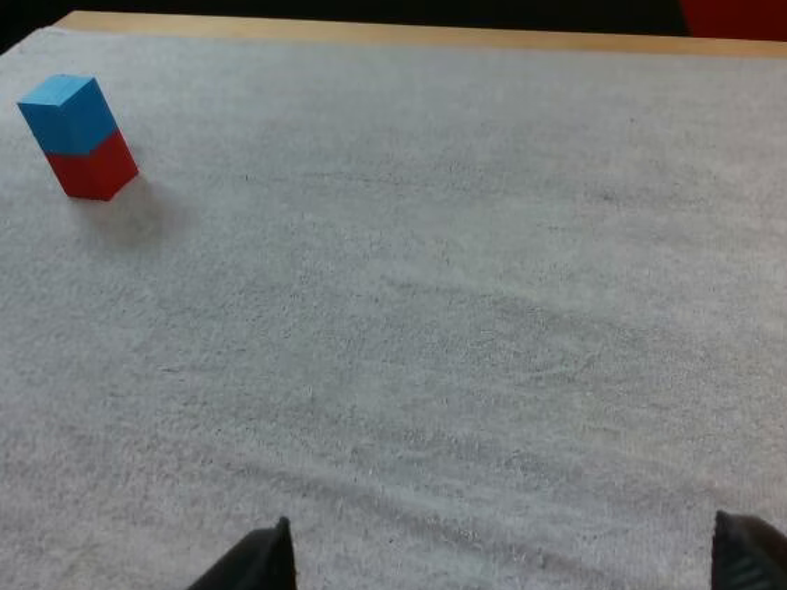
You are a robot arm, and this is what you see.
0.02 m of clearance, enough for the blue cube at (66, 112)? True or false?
false
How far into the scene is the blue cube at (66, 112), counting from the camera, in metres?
0.584 m
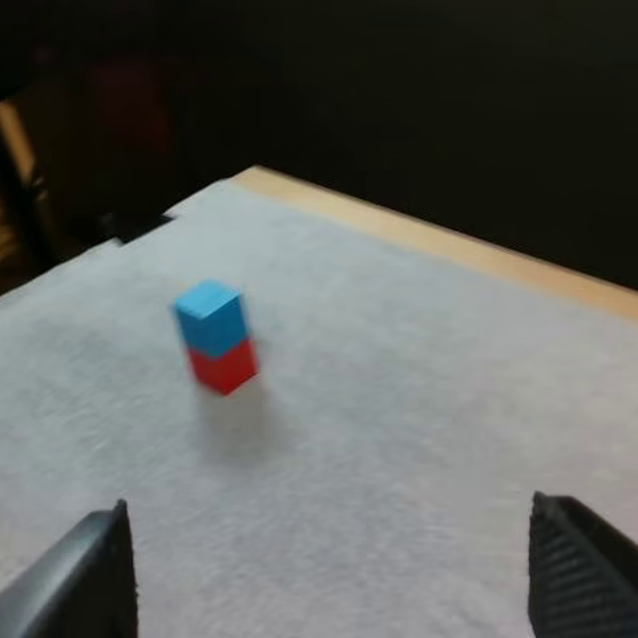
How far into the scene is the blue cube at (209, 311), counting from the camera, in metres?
0.597 m
